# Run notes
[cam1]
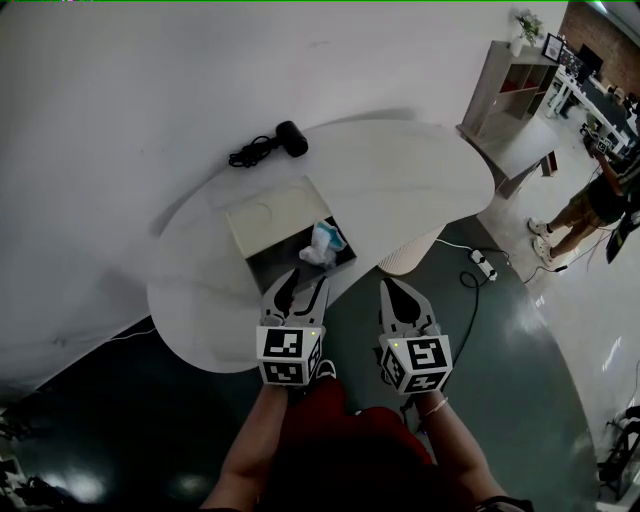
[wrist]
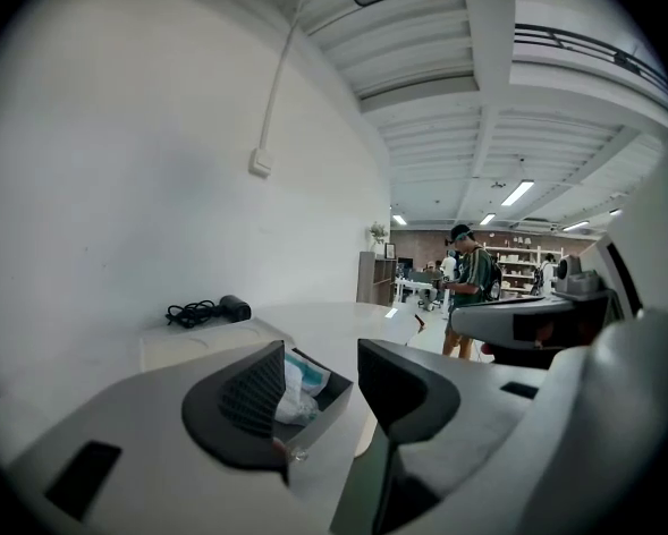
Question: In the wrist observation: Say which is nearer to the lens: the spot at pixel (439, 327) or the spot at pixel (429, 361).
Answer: The spot at pixel (429, 361)

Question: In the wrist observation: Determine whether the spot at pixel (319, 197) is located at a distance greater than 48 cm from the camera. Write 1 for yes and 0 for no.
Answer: 1

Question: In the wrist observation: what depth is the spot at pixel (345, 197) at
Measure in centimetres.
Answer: Roughly 116.9 cm

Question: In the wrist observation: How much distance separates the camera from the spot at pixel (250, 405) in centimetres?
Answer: Roughly 7.1 cm

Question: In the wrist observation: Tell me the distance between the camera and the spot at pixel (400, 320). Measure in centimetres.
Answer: Roughly 67.3 cm

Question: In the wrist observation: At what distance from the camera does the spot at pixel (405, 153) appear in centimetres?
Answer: Roughly 226.1 cm

